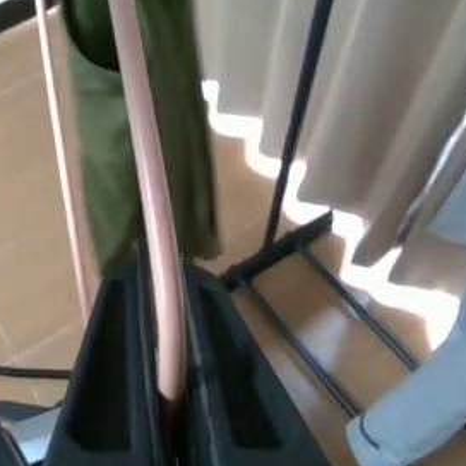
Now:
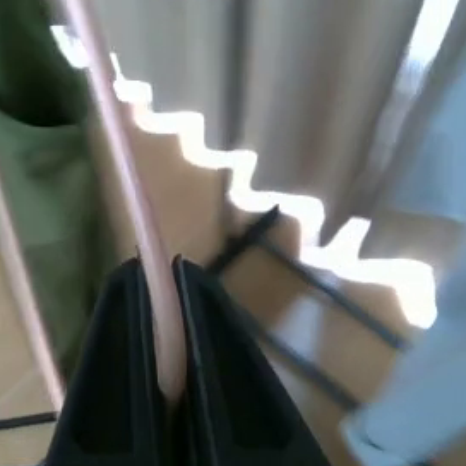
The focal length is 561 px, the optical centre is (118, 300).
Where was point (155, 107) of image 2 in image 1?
[219, 106]
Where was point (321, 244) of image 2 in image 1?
[357, 262]
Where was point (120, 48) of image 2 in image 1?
[203, 47]
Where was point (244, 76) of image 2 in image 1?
[315, 88]
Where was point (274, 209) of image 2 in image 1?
[322, 224]
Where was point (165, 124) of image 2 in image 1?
[231, 126]
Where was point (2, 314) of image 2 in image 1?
[44, 274]
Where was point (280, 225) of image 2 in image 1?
[325, 240]
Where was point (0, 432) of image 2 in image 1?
[22, 380]
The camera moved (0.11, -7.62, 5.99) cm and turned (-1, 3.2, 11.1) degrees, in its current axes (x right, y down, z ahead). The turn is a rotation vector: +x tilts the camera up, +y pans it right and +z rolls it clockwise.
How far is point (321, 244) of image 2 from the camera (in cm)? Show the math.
In image 1: (357, 262)
Lens distortion: small
Corrected for the turn = (357, 262) rotated by (1, -3.2, -11.1) degrees = (309, 212)
Shift in y = 212 − 244 = -32 px
Pixels from centre = 212 − 300 = -88 px
Depth = (focal length × move down − pixels from centre × move ahead) ÷ shift = (561 × (-7.62) − (-88) × 5.99) ÷ (-32) = (-4274.82 − (-527.12)) ÷ (-32) = -3747.7 ÷ (-32) = 117.1 cm
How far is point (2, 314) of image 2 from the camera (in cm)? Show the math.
In image 1: (44, 274)
Lens distortion: small
Corrected for the turn = (44, 274) rotated by (1, -3.2, -11.1) degrees = (7, 282)
Shift in y = 282 − 314 = -32 px
Pixels from centre = 282 − 300 = -18 px
Depth = (focal length × move down − pixels from centre × move ahead) ÷ shift = (561 × (-7.62) − (-18) × 5.99) ÷ (-32) = (-4274.82 − (-107.82)) ÷ (-32) = -4167 ÷ (-32) = 130.2 cm
